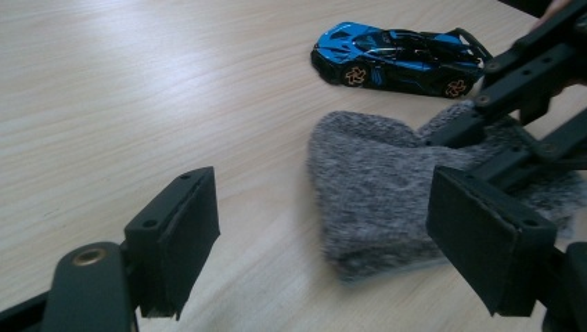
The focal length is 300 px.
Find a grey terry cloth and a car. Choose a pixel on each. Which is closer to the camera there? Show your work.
Grey terry cloth: at (371, 162), depth ≈ 16.3 cm
Car: at (428, 64), depth ≈ 24.4 cm
Compare the depths: 16.3 < 24.4
Closer to the camera: grey terry cloth
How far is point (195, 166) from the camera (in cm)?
17.4
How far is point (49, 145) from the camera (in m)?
0.168
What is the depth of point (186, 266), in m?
0.076
